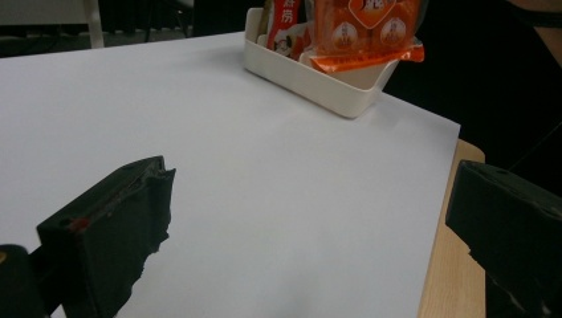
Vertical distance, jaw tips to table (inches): 4.3
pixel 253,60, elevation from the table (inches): 1.0
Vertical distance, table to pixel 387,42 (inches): 4.3
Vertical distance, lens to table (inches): 7.1
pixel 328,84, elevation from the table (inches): 1.6
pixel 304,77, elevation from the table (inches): 1.4
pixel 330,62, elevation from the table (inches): 2.7
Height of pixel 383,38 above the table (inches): 4.5
